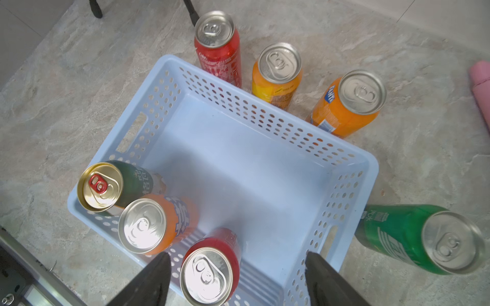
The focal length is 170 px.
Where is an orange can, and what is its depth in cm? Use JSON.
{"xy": [349, 105], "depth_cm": 20.2}
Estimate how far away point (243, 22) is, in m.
0.379
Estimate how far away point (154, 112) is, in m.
0.294
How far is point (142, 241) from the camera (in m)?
0.190
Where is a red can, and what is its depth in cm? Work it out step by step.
Pixel: (217, 39)
Edge pixels: (196, 51), (239, 48)
Apparent size = √((239 − 196)² + (51 − 48)²) = 43 px
Actual size ≈ 6.2 cm
Distance = focal length × actual size / apparent size = 170 × 6.2 / 43 = 24.5 cm
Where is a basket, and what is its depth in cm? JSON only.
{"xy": [276, 181], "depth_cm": 30.0}
